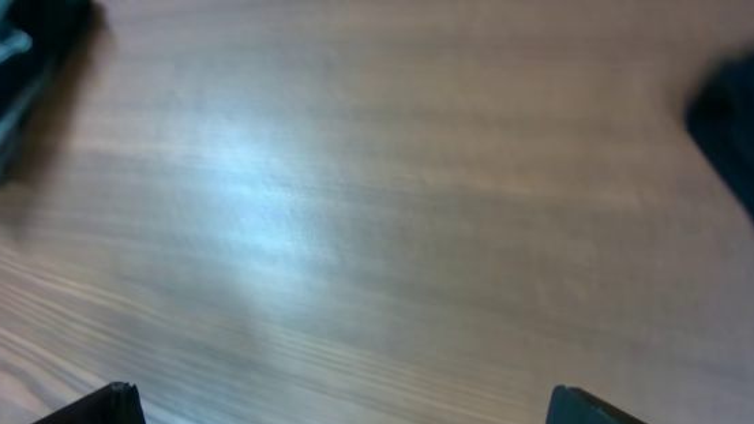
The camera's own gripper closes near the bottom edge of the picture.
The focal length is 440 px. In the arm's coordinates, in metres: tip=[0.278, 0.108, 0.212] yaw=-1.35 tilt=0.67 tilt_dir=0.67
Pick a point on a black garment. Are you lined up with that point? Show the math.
Black garment: pixel (735, 117)
Spot straight below the gripper: (453, 347)
Offset right in the image ~ 0.168 m
Offset up in the image ~ 0.136 m
Image right, in the arm's axes = (cos(yaw), sin(yaw)) = (cos(-1.35), sin(-1.35)) = (0.219, -0.976)
Image up, in the arm's axes = (-sin(yaw), cos(yaw)) = (0.976, 0.219)
Move = offset right * image right + offset up * image up = 0.168 * (0.219, -0.976) + 0.136 * (0.976, 0.219) = (0.170, -0.134) m
Goal = tip + move = (0.278, 0.108) + (0.170, -0.134) = (0.448, -0.026) m
Length of the move = sqrt(0.170**2 + (-0.134)**2) = 0.216 m
Lined up (within 0.02 m)? 0.216 >= 0.02, so no
